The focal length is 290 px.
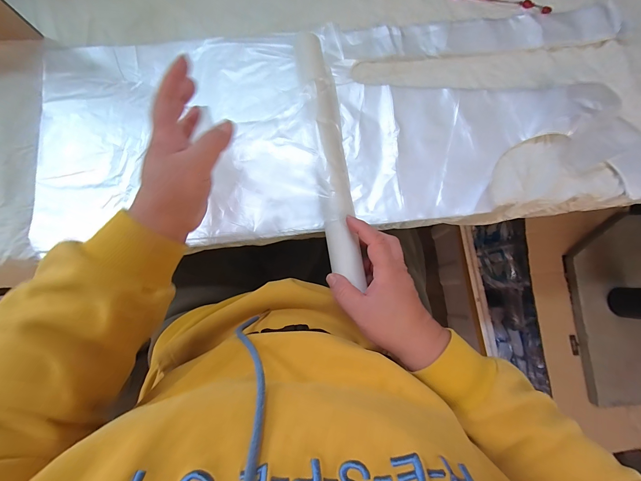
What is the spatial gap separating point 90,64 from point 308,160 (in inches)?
14.19

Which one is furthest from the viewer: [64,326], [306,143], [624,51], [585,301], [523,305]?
[523,305]

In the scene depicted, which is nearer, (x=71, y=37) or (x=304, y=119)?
(x=304, y=119)

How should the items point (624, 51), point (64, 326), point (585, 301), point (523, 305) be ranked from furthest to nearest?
point (523, 305) > point (585, 301) > point (624, 51) > point (64, 326)

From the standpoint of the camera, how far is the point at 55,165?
1.285 ft

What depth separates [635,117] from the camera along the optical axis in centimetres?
39.6

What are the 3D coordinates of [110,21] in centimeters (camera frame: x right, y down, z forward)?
(-32.1, -33.4, 43.8)

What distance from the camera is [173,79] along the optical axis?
26.6 centimetres

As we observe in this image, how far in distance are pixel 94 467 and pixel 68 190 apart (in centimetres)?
36.5

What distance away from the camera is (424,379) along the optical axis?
0.928ft

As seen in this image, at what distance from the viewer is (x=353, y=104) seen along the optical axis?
1.338 feet

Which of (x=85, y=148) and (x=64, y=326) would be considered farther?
(x=85, y=148)

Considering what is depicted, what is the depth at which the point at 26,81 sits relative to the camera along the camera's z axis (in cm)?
40.5

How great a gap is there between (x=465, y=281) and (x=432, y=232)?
22.3 cm

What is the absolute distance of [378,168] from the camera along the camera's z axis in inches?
15.31

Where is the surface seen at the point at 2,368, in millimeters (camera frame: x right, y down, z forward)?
(-230, 93, 208)

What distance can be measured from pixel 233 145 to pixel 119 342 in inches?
10.35

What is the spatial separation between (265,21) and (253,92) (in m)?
0.126

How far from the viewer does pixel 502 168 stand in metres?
0.394

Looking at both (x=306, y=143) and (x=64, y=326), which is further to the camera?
(x=306, y=143)

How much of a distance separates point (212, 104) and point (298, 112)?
0.129m

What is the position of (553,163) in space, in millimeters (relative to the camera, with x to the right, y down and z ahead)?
(315, -104, 388)

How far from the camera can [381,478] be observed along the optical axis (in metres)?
0.170
